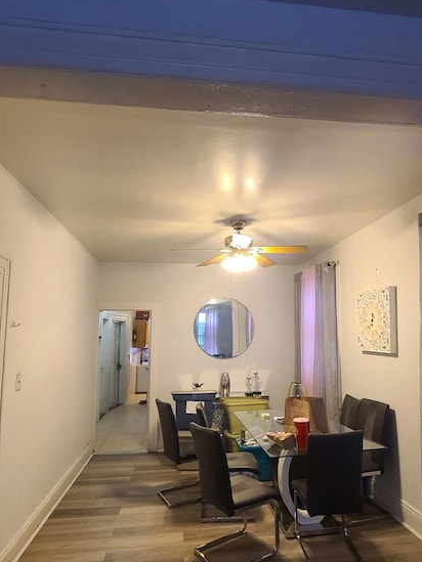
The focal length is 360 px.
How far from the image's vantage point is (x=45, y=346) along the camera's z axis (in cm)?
305

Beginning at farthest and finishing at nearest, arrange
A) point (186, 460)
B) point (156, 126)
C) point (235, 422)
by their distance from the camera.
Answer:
point (235, 422)
point (186, 460)
point (156, 126)

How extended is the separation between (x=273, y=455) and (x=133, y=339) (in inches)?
316

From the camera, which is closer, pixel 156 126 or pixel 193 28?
pixel 193 28

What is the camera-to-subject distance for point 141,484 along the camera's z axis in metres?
3.60

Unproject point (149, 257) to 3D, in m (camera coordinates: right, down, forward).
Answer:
(-0.79, -0.28, 4.82)

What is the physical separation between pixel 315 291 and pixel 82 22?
12.3ft

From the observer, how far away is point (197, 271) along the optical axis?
517 cm

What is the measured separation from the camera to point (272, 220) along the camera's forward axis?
3.21m

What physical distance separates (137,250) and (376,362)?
2912 millimetres

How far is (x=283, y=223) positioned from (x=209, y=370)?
2.58m

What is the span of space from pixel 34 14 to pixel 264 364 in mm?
4709

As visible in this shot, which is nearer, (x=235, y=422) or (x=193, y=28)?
(x=193, y=28)

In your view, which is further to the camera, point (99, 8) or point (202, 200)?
point (202, 200)

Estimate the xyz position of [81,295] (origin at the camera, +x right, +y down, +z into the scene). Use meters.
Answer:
(-1.47, 0.19, 4.23)

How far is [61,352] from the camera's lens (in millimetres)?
3497

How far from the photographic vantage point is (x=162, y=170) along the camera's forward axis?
7.54 feet

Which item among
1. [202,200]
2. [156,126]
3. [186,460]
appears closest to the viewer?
[156,126]

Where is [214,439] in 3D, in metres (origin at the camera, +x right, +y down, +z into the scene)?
(0.03, 1.07, 2.32)

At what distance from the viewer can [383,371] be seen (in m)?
3.06

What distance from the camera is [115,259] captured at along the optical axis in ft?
16.4

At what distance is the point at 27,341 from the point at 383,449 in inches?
113

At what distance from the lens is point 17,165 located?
2310 millimetres
